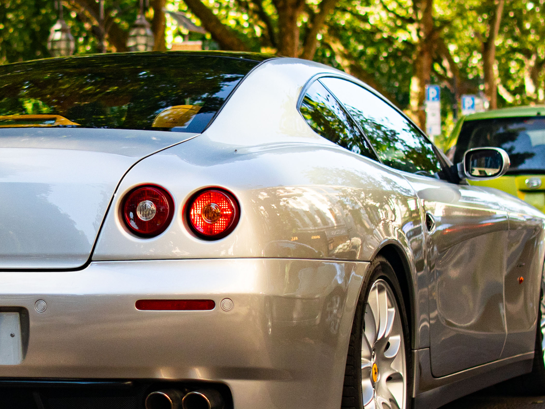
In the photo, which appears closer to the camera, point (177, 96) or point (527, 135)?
point (177, 96)

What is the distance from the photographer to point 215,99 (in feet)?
16.3

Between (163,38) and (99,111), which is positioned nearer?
(99,111)

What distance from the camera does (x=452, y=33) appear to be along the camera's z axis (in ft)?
130

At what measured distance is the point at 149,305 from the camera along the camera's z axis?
4.28 metres

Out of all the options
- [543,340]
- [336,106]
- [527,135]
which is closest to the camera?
[336,106]

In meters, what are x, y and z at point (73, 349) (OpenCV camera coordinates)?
(-0.54, 0.40, 4.30)

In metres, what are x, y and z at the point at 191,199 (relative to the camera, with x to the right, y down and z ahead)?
(-0.23, -0.01, 4.39)

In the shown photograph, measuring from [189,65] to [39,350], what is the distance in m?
1.44

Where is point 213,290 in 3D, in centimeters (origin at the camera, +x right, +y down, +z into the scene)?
(-16, 23, 429)

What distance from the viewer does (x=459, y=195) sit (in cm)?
637

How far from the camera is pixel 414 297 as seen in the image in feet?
18.0

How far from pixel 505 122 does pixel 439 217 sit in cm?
598

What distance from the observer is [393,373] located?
5.35 m

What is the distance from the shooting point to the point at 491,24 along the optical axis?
124 ft

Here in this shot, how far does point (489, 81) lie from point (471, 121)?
26586 mm

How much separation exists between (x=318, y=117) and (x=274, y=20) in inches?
1100

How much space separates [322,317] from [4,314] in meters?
0.92

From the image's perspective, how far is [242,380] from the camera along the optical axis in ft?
14.4

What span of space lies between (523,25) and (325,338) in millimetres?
35544

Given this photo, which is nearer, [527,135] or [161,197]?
[161,197]

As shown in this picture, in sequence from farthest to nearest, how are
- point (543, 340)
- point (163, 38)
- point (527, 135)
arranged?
point (163, 38)
point (527, 135)
point (543, 340)

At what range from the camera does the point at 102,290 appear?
430cm
